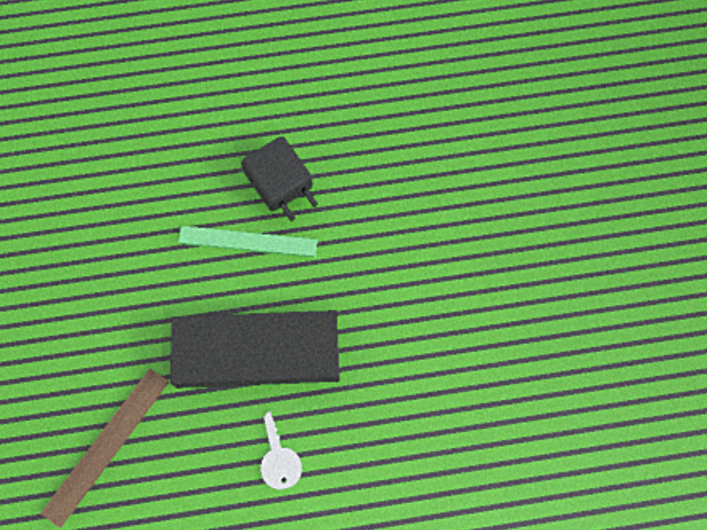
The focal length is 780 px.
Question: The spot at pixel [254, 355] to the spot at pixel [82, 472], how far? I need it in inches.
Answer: 5.3

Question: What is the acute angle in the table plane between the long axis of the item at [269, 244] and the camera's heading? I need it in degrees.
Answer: 86

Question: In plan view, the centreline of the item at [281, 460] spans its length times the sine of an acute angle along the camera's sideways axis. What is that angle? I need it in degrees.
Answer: 36

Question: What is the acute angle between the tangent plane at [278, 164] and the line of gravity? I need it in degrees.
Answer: 90

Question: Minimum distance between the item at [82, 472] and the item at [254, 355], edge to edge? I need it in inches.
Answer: 0.2

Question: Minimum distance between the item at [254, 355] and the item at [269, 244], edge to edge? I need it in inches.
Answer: 1.7

